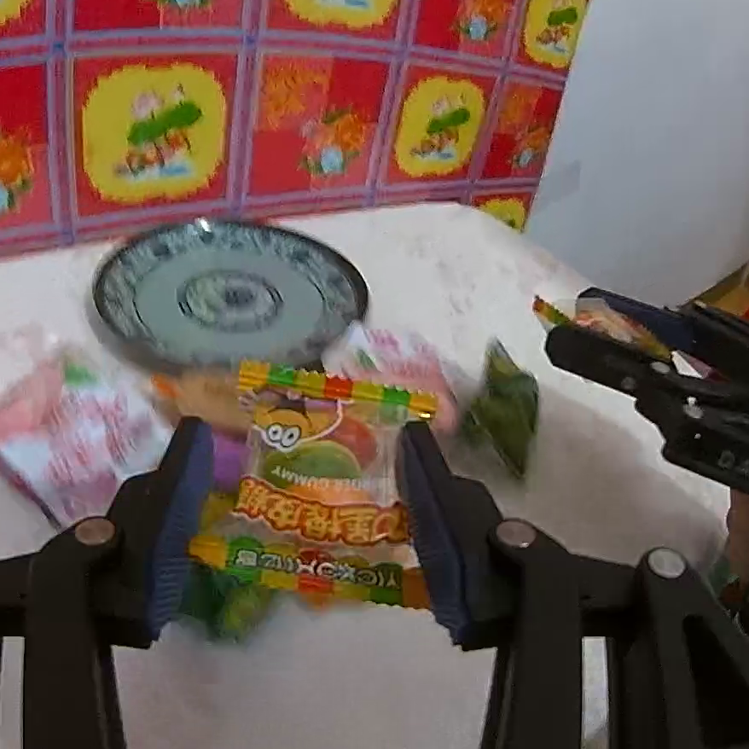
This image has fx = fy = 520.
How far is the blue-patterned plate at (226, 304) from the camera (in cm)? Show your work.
Real span ≈ 17.6 cm
Edges: (90, 302), (365, 287)
Span in the image = √((365 − 90)² + (302 − 287)²) = 275 px
Depth = focal length × real span ÷ span in the image = 520 × 17.6 ÷ 275 = 33.3 cm
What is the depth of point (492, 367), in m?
0.266
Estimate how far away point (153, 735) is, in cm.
12.6
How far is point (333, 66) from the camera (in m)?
0.415
